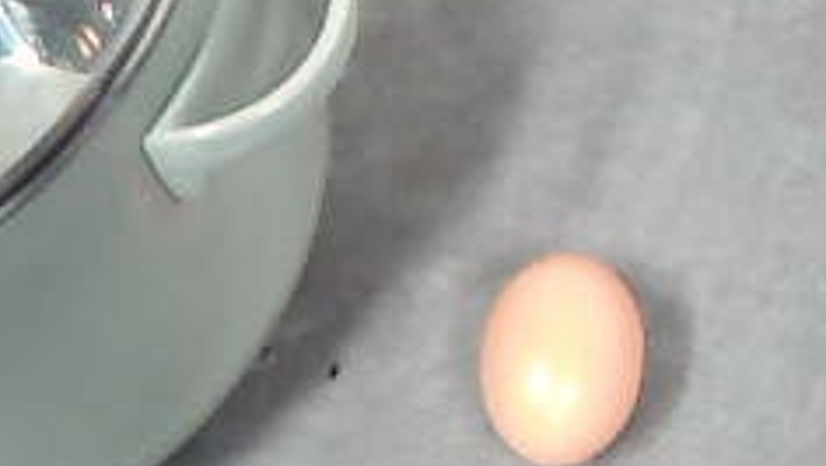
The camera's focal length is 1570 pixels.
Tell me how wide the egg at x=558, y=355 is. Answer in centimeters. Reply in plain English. The breadth of the egg at x=558, y=355 is about 4.1cm.
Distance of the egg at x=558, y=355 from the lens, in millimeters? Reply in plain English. The distance between the lens and the egg at x=558, y=355 is 396mm.
